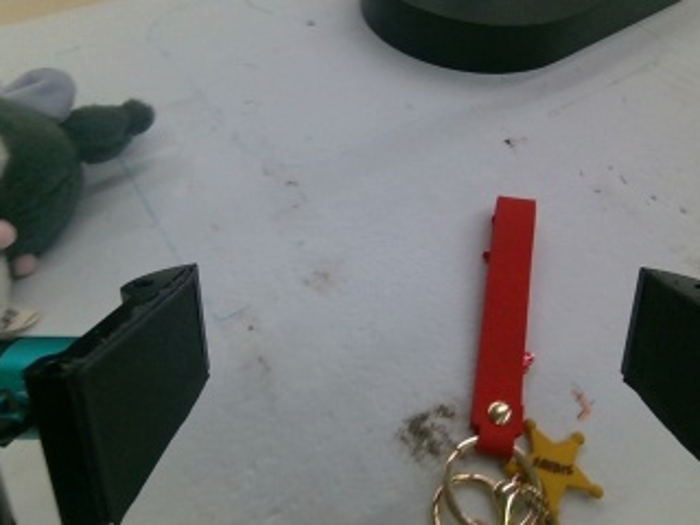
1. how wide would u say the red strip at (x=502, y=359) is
0.016 m
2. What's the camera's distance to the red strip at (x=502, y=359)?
0.170 m
